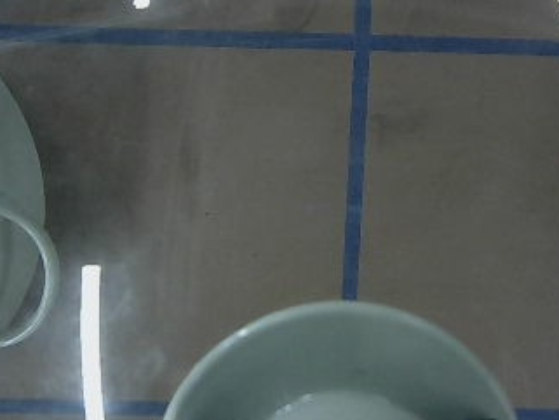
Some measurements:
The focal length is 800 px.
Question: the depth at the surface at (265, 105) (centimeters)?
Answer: 49.2

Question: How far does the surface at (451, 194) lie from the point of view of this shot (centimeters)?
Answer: 50.4

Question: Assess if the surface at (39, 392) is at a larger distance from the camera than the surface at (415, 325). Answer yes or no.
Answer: Yes.

